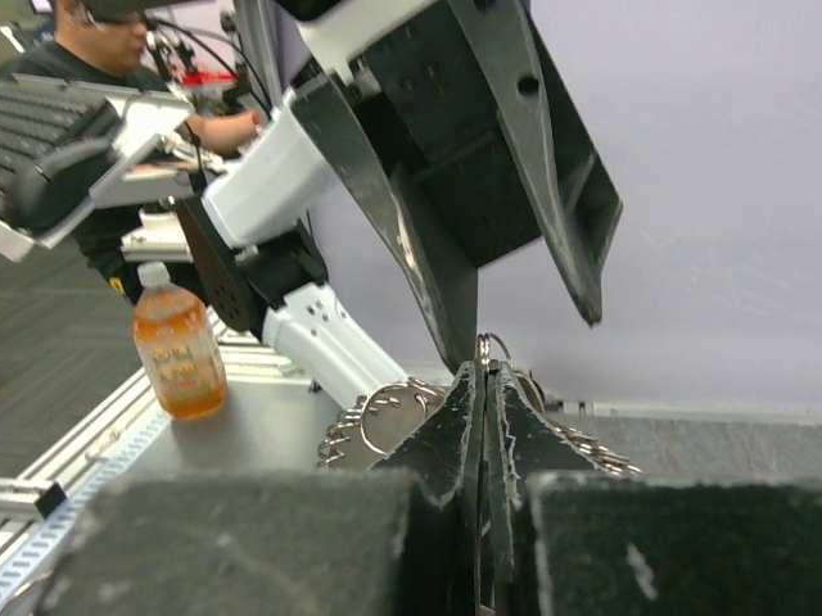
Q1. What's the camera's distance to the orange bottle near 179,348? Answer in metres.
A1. 0.676 metres.

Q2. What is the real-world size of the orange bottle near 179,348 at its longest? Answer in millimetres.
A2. 206 millimetres.

